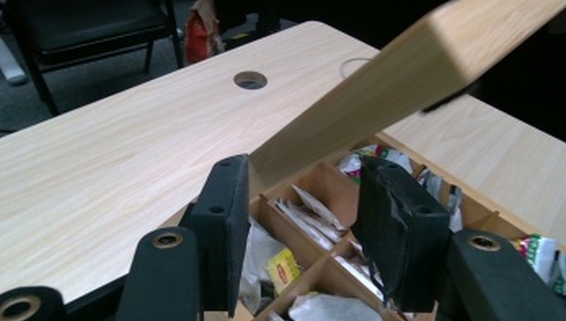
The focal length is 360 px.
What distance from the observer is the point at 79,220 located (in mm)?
327

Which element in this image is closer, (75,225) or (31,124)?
(75,225)

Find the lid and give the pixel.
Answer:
[420, 62]

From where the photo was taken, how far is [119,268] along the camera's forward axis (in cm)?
30.0

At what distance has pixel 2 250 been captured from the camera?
0.298 m

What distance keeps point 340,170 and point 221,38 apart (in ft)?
5.093

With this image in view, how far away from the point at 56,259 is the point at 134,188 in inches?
3.75

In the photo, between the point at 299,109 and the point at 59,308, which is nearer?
the point at 59,308

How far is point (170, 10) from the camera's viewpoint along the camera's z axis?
1.124 meters

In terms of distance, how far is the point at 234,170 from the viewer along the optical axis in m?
0.101

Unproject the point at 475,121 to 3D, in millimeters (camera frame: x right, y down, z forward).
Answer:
(274, -56, 510)

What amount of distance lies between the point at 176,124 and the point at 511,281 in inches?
16.81

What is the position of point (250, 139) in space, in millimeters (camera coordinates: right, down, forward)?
(-40, -26, 435)

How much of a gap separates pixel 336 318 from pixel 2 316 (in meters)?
0.196

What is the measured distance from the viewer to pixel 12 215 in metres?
0.322

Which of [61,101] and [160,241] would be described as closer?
[160,241]

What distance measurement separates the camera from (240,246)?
0.090 metres

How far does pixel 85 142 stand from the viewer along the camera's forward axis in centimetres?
39.8
